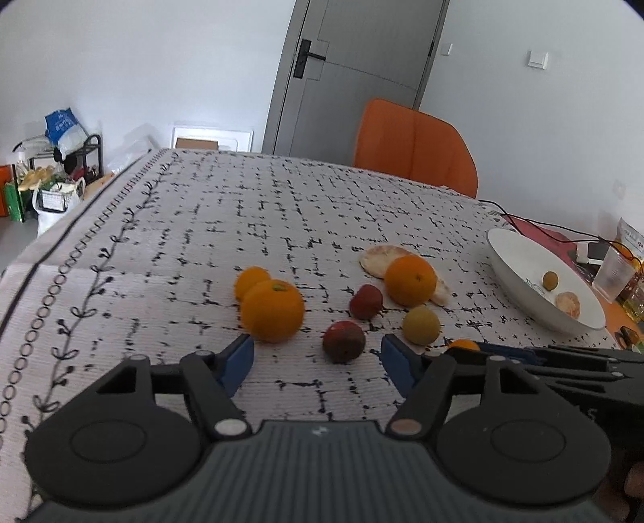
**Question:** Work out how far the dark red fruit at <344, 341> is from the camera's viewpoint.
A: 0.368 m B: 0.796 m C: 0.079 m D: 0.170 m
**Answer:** D

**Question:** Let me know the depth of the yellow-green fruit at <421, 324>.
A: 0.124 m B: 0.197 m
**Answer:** B

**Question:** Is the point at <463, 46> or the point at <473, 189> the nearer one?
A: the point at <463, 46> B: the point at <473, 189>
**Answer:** B

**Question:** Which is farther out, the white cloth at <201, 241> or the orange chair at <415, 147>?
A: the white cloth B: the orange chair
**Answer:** B

